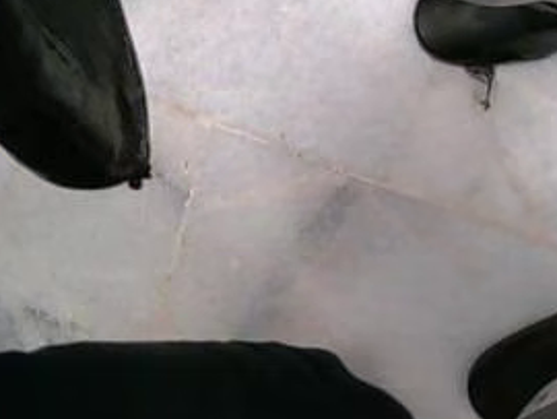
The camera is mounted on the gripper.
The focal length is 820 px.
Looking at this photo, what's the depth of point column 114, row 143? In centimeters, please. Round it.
9 cm
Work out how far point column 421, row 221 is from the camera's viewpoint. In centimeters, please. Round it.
63 cm
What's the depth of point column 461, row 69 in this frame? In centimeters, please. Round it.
61 cm
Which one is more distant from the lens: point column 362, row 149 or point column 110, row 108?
point column 362, row 149
